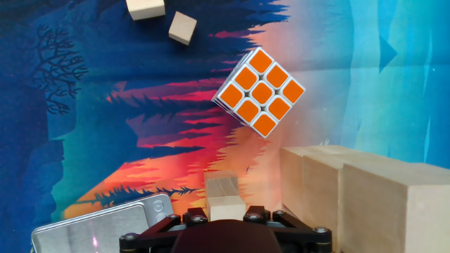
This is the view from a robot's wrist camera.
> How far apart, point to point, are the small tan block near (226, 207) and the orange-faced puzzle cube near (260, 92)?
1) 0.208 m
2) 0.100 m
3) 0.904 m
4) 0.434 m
2)
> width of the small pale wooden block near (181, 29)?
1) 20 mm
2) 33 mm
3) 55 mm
1)
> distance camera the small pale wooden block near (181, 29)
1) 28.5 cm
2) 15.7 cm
1)
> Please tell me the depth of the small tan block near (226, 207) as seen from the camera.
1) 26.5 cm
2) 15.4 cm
1)
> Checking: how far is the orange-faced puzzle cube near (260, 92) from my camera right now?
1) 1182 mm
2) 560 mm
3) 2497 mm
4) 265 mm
4)
